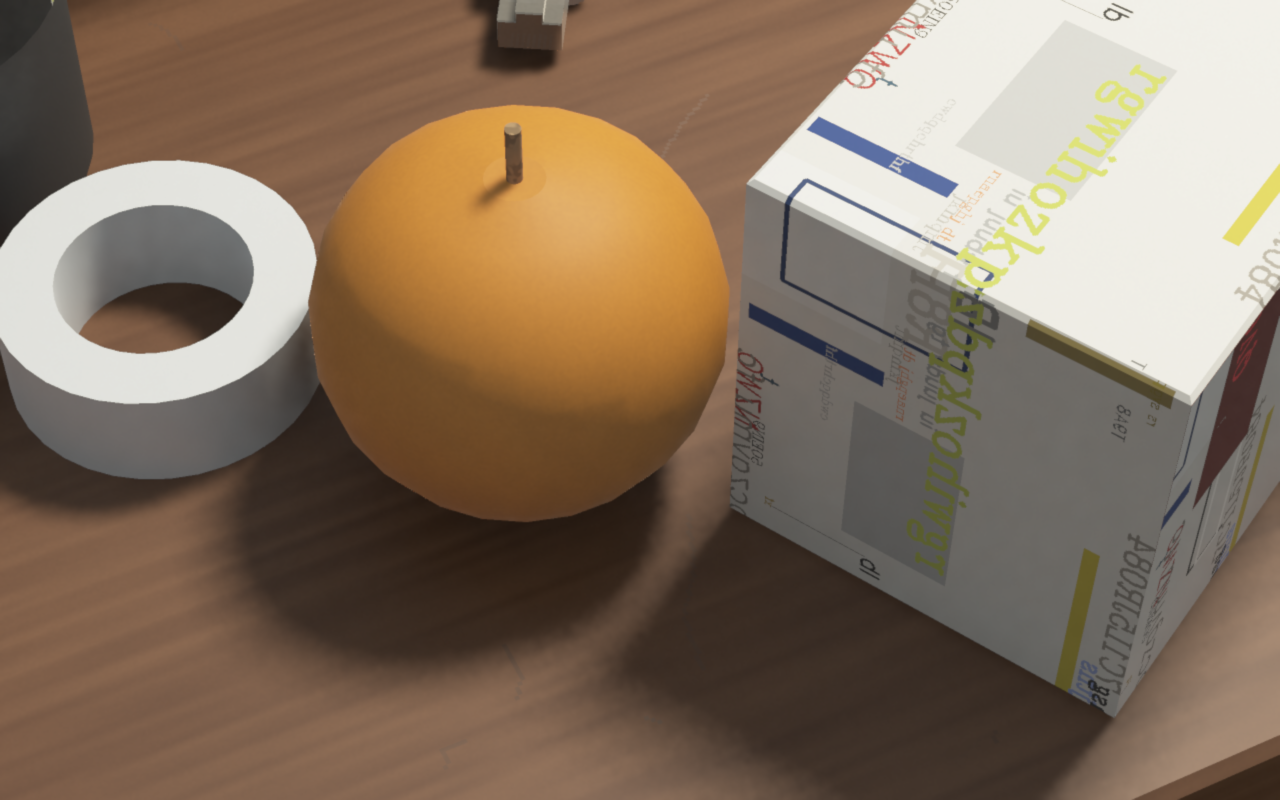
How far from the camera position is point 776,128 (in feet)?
1.65

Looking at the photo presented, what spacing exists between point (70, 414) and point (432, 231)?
0.240 ft

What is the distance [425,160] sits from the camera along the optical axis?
0.42m

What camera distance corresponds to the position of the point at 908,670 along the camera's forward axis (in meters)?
0.43

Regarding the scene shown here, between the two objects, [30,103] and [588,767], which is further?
[30,103]

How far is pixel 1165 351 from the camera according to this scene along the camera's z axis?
0.37 m

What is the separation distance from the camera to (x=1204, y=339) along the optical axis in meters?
0.37

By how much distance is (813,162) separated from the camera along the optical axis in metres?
0.39

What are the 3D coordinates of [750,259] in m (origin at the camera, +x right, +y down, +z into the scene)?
(0.016, -0.020, 0.403)

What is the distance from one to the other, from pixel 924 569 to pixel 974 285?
6.4 cm

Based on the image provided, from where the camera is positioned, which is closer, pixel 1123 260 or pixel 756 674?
pixel 1123 260

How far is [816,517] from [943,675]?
0.03m

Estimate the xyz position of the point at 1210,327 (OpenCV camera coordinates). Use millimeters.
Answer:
(75, -10, 375)

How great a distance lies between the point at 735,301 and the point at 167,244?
9.5 centimetres

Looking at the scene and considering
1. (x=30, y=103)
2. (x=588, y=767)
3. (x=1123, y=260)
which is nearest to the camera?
(x=1123, y=260)

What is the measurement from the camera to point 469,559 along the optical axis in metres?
0.44

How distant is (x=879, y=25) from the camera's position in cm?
52.0

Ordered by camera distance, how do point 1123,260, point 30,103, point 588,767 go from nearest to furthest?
point 1123,260, point 588,767, point 30,103

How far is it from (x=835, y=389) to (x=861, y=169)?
3.6 centimetres

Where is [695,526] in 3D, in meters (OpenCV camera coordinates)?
(0.009, 0.020, 0.447)

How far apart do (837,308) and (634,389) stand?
34 mm

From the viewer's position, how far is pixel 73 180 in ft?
1.60
